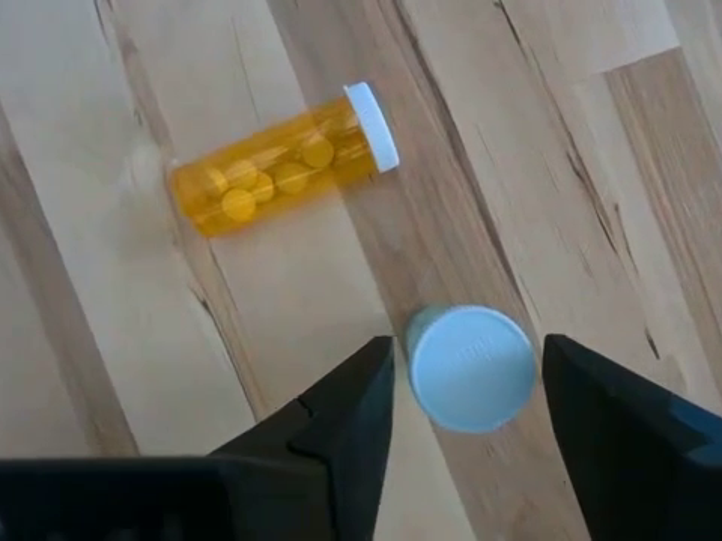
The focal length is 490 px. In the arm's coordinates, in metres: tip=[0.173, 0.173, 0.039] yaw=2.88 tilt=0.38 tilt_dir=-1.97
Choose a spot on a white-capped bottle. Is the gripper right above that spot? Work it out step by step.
White-capped bottle: pixel (467, 365)
Spot straight below the gripper: (477, 353)
Offset right in the picture ≈ -0.003 m
Offset up in the picture ≈ -0.001 m
Picture right, in the arm's axes = (cos(yaw), sin(yaw)) = (cos(2.88), sin(2.88)) = (-0.966, 0.259)
Picture up, in the arm's axes = (-sin(yaw), cos(yaw)) = (-0.259, -0.966)
Move = offset right * picture right + offset up * picture up = -0.003 * (-0.966, 0.259) + (-0.001) * (-0.259, -0.966) = (0.003, 0.000) m
New position = tip + move = (0.173, 0.173) + (0.003, 0.000) = (0.176, 0.173) m
Length of the move = sqrt(0.003^2 + 0.000^2) = 0.003 m
Lined up (within 0.02 m)? 0.003 < 0.02, so yes
